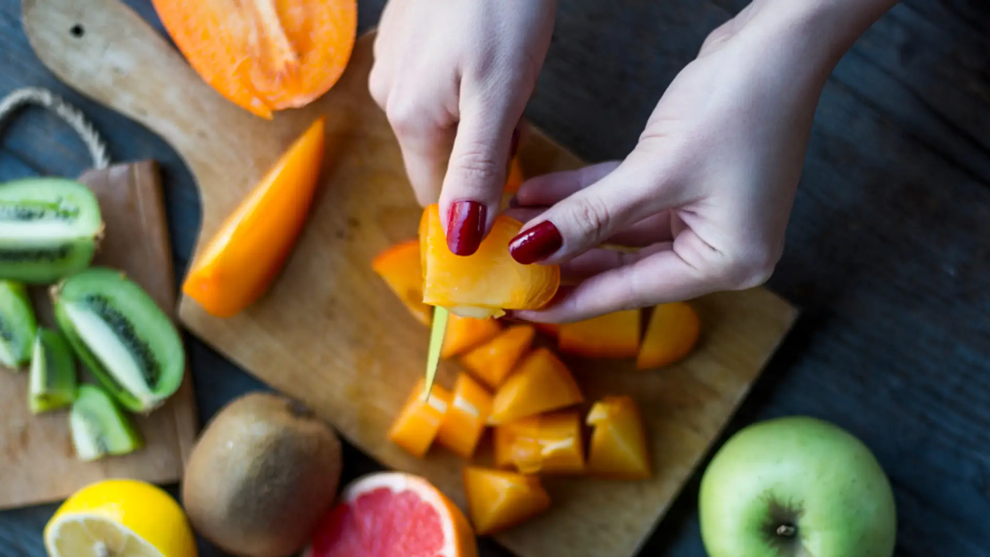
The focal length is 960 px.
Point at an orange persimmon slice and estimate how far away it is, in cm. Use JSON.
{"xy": [260, 231], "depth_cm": 36.8}
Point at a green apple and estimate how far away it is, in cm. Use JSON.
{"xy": [797, 493], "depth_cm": 34.8}
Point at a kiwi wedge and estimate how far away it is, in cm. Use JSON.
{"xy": [121, 336], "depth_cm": 38.6}
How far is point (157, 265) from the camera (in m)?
0.392
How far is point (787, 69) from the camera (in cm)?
28.7
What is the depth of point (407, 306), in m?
0.386
